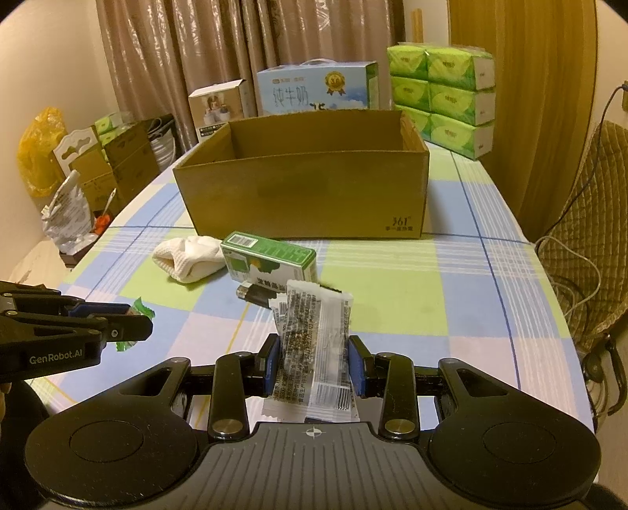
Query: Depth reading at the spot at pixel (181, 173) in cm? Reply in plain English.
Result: As far as I can tell, the spot at pixel (181, 173) is 35 cm from the camera.
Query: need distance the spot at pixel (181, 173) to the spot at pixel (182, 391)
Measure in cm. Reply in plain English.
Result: Between the spot at pixel (181, 173) and the spot at pixel (182, 391), the distance is 35 cm.
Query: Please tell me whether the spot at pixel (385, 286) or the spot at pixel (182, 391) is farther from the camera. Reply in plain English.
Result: Comparing how far the spot at pixel (385, 286) and the spot at pixel (182, 391) are from the camera, the farther is the spot at pixel (385, 286).
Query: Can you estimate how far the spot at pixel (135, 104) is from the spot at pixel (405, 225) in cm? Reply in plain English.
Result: The segment joining the spot at pixel (405, 225) and the spot at pixel (135, 104) has a length of 204 cm.
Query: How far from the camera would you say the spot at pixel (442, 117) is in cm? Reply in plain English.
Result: Seen from the camera, the spot at pixel (442, 117) lies at a depth of 56 cm.
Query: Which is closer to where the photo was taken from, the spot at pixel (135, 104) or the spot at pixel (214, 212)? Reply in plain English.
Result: Looking at the spot at pixel (135, 104) and the spot at pixel (214, 212), the camera sits closer to the spot at pixel (214, 212).
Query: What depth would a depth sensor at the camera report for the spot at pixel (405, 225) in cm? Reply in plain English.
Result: The z-distance from the camera to the spot at pixel (405, 225) is 37 cm.
